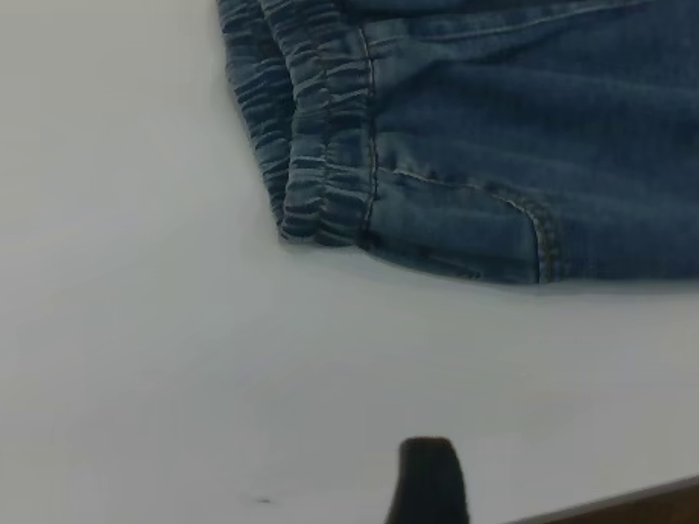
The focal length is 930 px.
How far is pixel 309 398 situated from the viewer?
1.373ft

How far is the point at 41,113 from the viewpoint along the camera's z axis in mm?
517

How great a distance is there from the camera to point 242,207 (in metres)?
0.483

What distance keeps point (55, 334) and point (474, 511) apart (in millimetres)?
211

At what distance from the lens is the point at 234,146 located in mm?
504

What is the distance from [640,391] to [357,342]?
0.128 metres

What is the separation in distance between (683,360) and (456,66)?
18.3 centimetres

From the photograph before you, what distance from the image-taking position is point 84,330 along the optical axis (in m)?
0.443

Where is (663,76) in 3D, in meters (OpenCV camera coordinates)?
(0.163, -0.096, 0.492)

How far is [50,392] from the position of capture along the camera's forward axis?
1.391 feet

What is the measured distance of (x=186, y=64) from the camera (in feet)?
1.756

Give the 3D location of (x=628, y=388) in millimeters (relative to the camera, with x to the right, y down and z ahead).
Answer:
(124, 57, 417)

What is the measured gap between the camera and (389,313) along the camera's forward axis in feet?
1.455

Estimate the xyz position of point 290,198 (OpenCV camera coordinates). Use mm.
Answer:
(-29, -31, 455)

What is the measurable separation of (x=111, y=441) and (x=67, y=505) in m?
0.032

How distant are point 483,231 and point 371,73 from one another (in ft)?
0.332

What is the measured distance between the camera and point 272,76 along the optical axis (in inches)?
19.47

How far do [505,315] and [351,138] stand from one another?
11.6cm
